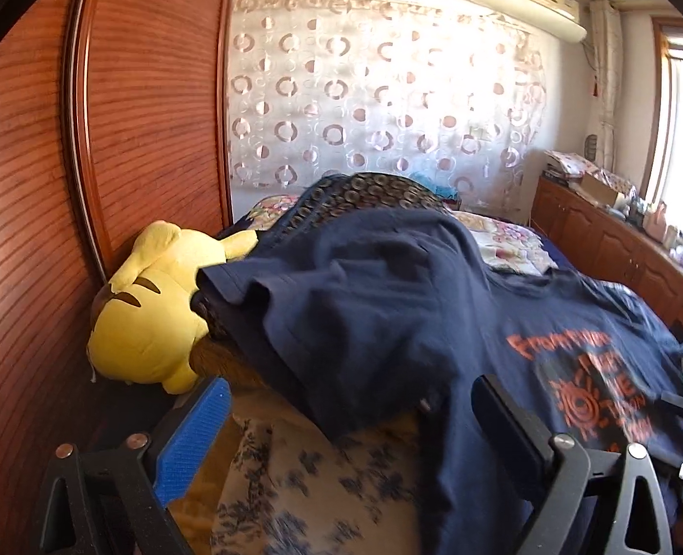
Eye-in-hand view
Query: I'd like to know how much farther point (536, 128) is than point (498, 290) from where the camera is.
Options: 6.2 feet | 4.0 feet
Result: 4.0 feet
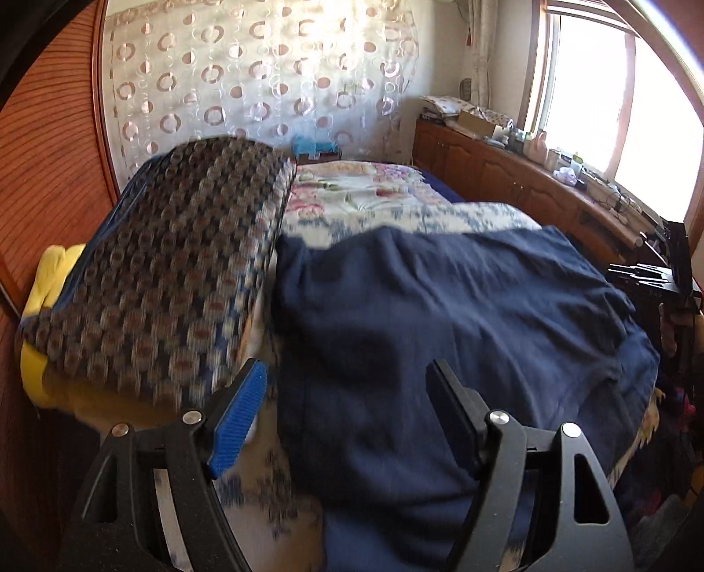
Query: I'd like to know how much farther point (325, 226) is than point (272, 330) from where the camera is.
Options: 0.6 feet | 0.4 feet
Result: 0.4 feet
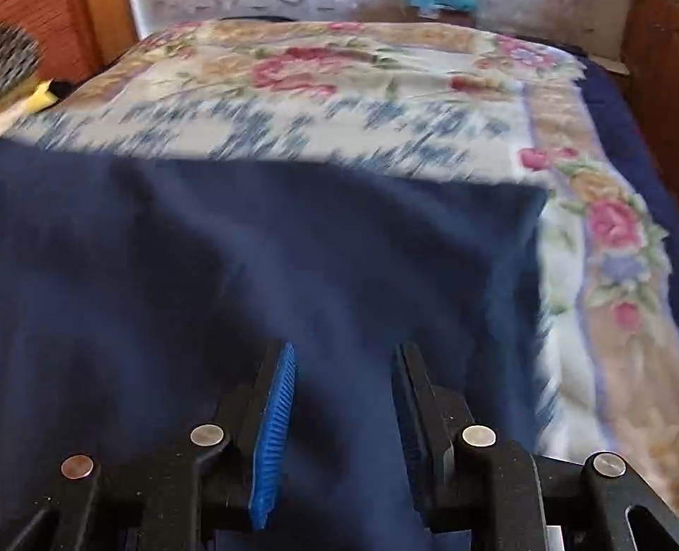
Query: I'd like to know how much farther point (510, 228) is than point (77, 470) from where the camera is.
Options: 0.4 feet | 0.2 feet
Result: 0.4 feet
